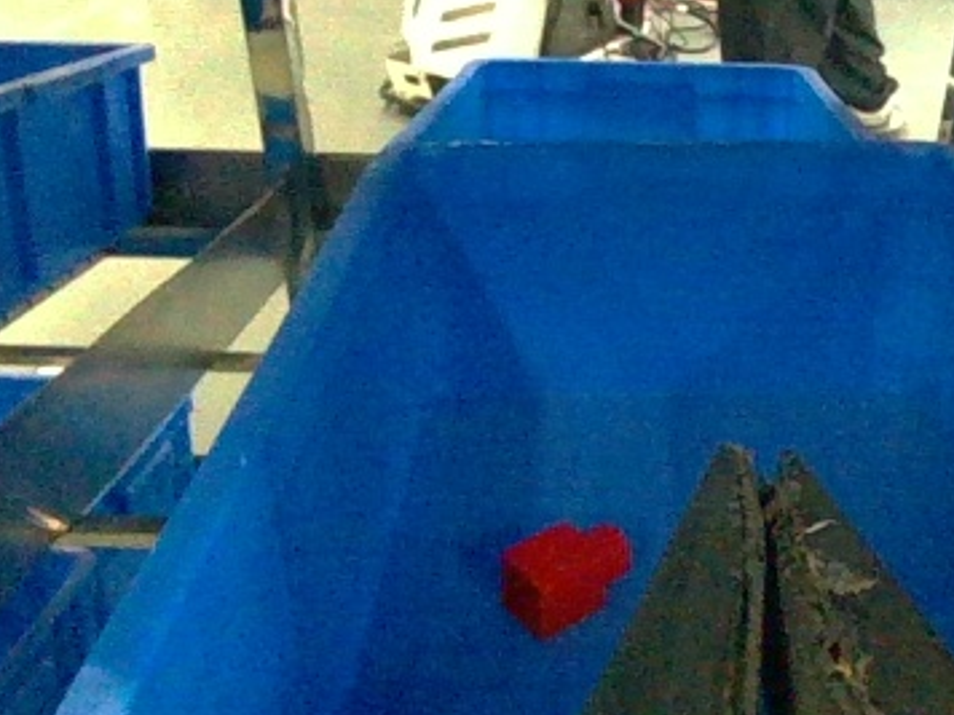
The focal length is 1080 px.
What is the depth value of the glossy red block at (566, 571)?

48.0 centimeters

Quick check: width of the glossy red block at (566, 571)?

4.3 centimeters

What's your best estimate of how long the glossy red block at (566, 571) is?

6.6 centimeters

